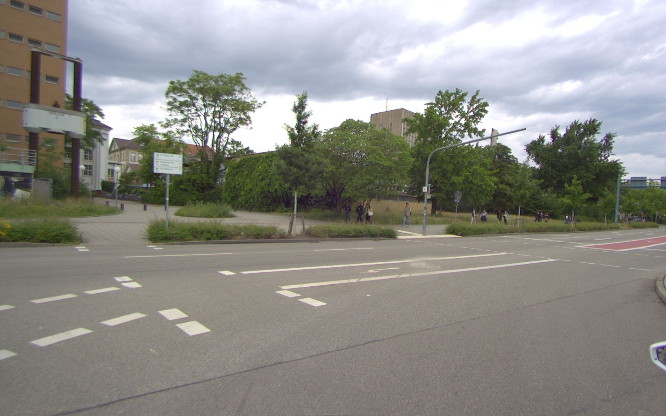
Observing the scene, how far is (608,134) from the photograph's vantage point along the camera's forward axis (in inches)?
2446

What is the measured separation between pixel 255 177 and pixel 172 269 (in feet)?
89.1

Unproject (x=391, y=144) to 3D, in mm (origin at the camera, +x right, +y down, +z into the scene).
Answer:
(4585, -5205, 28035)

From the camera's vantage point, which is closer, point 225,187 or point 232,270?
point 232,270

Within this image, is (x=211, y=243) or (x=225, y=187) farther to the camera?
(x=225, y=187)

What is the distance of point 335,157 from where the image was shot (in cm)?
2609

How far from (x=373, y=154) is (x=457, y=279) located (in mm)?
16555

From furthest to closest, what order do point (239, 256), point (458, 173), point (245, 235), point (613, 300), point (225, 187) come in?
point (225, 187) > point (458, 173) > point (245, 235) > point (239, 256) > point (613, 300)

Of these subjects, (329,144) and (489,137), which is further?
(329,144)

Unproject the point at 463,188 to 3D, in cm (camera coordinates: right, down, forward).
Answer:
(1319, -217, 3524)

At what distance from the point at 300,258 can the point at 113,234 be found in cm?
894

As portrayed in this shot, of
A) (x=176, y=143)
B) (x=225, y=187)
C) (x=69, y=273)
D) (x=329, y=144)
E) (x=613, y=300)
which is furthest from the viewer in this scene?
(x=176, y=143)

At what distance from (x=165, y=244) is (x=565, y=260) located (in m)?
14.6

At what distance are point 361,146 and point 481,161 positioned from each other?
1830 cm

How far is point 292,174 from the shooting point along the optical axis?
1566 cm

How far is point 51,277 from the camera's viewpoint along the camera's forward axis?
6796 mm

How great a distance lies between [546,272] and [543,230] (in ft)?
87.8

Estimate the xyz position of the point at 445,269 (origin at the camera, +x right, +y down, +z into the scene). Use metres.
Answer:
(3.03, 1.56, 9.40)

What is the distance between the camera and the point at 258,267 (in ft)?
29.0

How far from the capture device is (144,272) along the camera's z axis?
7433 mm

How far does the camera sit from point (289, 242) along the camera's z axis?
15126 millimetres

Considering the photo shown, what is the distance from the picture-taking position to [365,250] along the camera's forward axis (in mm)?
13222

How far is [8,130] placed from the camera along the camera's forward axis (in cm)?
3853
